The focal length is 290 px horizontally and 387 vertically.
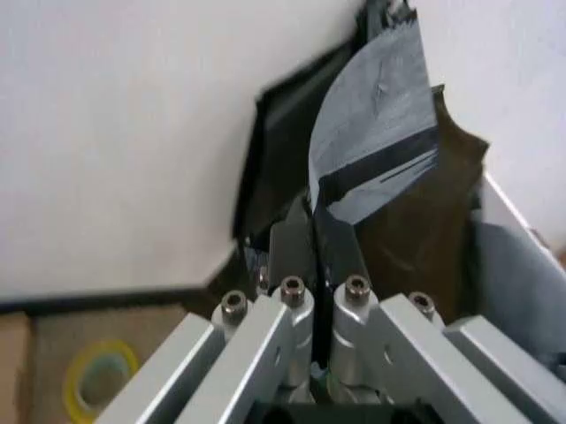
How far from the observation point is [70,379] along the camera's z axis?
534 mm

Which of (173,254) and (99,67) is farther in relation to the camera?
(173,254)

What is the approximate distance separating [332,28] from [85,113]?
1.201 feet

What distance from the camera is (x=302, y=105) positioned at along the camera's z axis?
441 millimetres

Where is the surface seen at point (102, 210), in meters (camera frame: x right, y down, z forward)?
(-0.315, -0.006, 0.489)

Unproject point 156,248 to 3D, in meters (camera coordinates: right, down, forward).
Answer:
(-0.260, 0.052, 0.582)

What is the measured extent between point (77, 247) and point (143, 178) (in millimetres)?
175

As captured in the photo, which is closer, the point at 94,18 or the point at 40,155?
the point at 94,18

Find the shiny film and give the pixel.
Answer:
(372, 132)

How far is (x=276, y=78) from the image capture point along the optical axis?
1.467ft

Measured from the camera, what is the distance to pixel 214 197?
1.809ft

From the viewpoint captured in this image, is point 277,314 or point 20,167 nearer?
point 277,314

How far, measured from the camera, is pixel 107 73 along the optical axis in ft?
1.215

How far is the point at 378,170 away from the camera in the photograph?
0.132 m

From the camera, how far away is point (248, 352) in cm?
6.8

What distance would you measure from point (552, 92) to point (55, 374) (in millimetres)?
1182

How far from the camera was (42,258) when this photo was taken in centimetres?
50.9

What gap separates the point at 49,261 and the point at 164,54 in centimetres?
37.8
